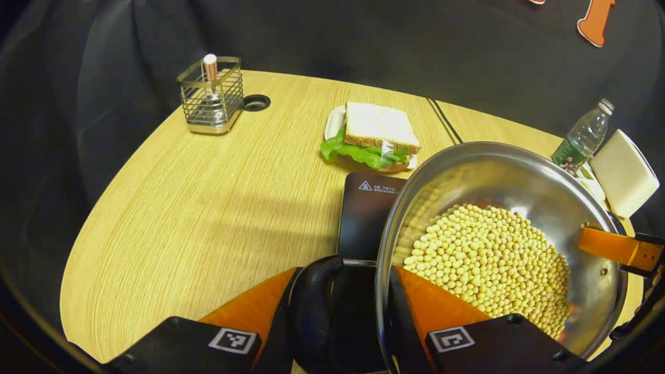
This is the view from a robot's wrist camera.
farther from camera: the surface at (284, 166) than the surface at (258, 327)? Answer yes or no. Yes
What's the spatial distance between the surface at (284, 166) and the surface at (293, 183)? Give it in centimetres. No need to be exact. 4cm
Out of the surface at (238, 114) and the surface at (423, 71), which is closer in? The surface at (238, 114)
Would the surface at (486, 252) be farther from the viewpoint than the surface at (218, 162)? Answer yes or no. No
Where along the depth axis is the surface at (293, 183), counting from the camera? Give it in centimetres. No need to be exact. 30cm
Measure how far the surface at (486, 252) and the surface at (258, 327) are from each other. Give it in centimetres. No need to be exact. 18cm
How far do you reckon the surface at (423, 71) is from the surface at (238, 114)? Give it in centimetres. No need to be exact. 40cm
